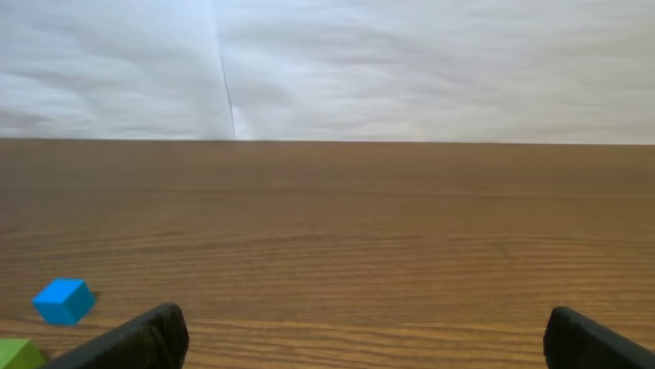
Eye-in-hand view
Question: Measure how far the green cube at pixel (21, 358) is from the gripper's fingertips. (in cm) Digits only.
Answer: 29.6

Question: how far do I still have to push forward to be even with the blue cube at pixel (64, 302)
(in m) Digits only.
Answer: 0.150

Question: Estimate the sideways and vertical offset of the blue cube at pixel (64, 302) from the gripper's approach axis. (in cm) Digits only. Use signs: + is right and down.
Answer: (-24.5, 13.4)

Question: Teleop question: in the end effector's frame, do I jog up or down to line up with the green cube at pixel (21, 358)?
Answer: down

